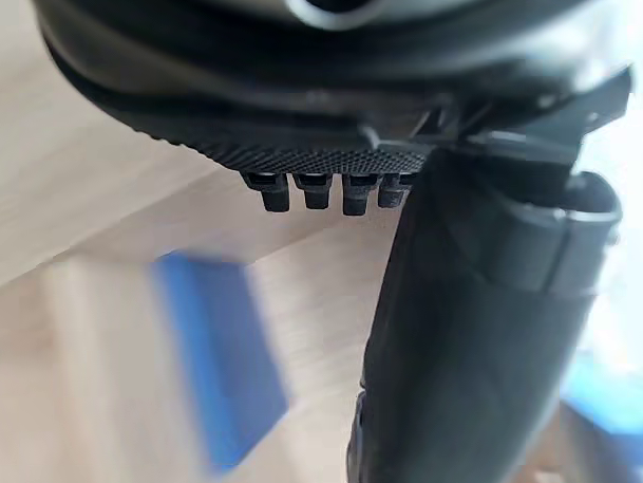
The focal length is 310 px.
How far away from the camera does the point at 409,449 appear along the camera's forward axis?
0.061 metres

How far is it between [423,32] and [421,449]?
0.070 meters

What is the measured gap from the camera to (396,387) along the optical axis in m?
0.060

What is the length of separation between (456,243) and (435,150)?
17 mm

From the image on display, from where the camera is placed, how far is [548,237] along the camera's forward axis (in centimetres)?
4.2

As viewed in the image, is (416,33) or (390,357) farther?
(390,357)

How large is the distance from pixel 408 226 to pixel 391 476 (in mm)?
56

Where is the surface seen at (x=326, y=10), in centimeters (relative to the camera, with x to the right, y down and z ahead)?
(0.1, -2.8, 4.0)

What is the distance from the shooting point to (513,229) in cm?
4.3

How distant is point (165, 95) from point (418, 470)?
82mm

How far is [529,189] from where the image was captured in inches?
1.78

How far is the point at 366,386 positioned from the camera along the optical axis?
2.79 inches

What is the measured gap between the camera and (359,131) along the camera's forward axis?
0.053 meters

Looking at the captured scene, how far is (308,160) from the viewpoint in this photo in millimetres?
82

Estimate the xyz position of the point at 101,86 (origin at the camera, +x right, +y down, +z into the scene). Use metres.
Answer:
(-0.034, -0.024, 0.053)

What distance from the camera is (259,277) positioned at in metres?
0.618

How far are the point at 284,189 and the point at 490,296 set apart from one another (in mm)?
105

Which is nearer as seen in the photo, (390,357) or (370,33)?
(370,33)

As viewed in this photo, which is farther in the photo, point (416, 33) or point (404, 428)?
point (404, 428)

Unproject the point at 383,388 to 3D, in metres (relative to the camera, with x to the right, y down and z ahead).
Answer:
(0.013, 0.031, 0.064)

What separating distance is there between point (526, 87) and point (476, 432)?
5.7cm
